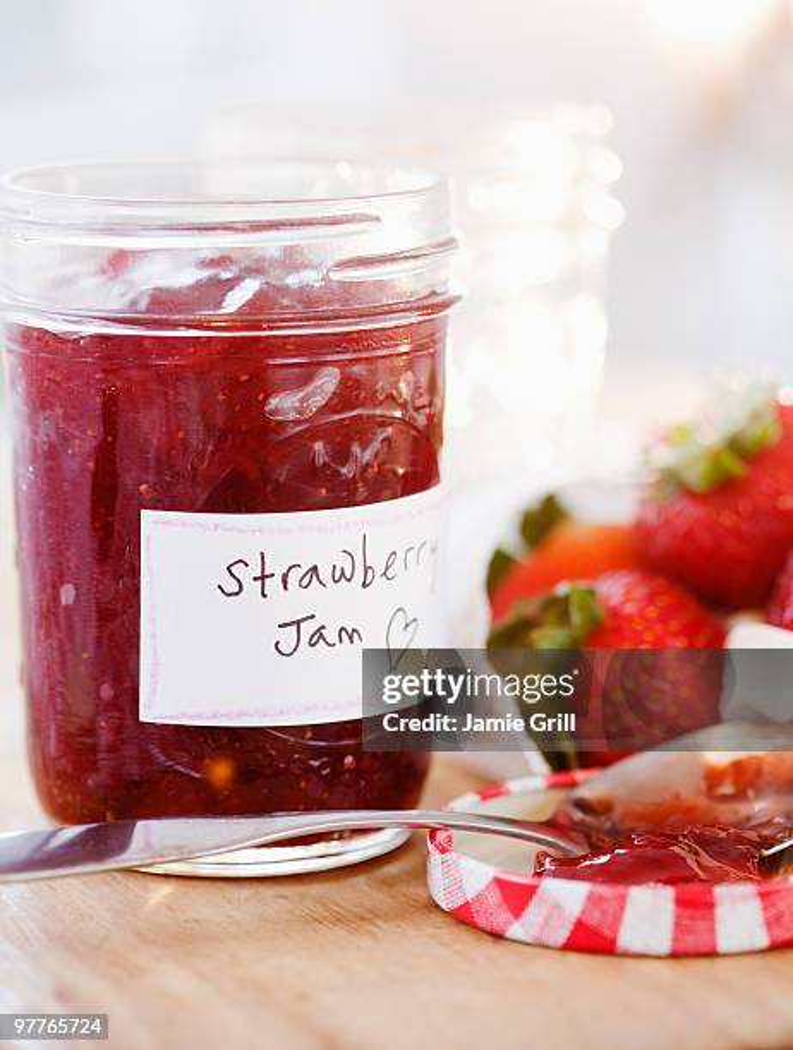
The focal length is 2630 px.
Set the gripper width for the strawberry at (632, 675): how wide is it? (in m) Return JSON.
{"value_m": 0.039}
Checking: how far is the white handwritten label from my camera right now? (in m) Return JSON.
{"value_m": 0.419}
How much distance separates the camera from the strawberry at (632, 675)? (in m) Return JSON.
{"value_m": 0.473}
